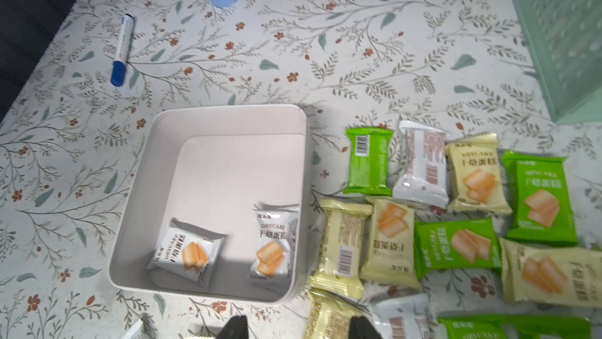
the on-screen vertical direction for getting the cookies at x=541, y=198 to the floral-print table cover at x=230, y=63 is up
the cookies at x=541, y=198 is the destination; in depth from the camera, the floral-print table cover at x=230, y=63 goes closer
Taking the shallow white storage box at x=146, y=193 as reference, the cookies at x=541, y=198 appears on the right side in the photo.
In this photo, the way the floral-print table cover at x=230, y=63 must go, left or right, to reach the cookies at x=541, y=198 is right.
